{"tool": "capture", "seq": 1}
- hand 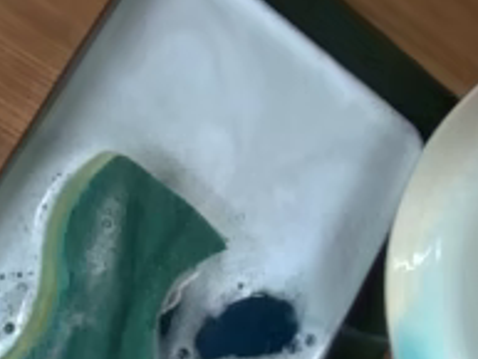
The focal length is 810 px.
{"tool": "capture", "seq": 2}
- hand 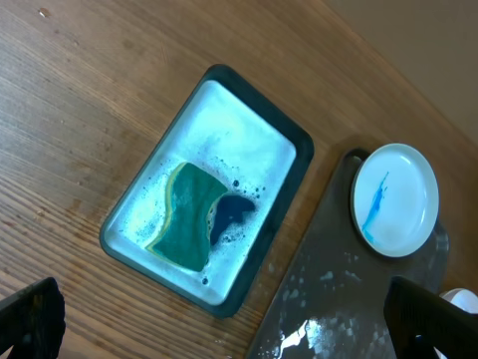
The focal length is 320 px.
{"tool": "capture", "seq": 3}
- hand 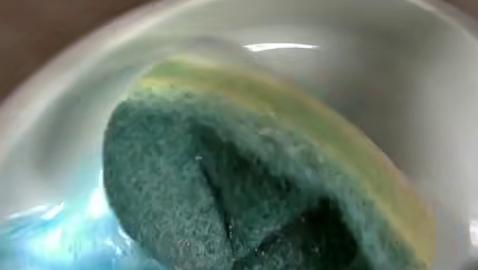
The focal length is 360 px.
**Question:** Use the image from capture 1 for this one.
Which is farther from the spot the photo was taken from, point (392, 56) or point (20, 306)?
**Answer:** point (392, 56)

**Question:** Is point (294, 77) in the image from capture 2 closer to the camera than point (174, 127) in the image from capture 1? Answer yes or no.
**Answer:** no

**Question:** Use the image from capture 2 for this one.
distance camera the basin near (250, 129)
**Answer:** about 45.4 centimeters

